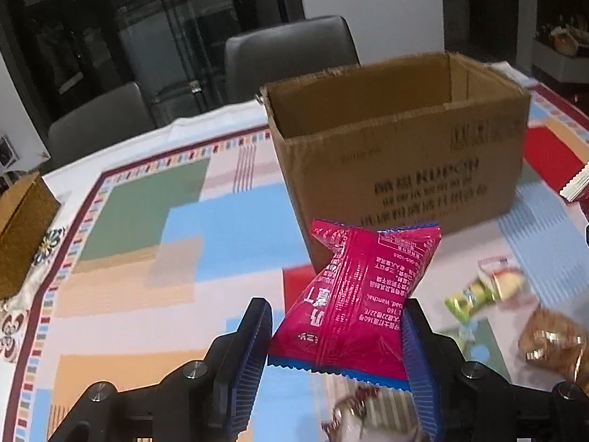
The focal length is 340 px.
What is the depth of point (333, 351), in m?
0.109
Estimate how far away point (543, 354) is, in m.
0.215
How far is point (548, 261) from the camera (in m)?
0.302
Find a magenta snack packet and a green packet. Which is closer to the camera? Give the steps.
Magenta snack packet: pixel (365, 288), depth ≈ 11.2 cm
Green packet: pixel (469, 301), depth ≈ 27.7 cm
Comparison: 11.2 < 27.7
Closer to the camera: magenta snack packet
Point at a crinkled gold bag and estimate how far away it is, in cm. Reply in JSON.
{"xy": [559, 345], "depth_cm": 20.8}
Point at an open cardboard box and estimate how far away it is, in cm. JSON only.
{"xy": [398, 145], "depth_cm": 25.5}
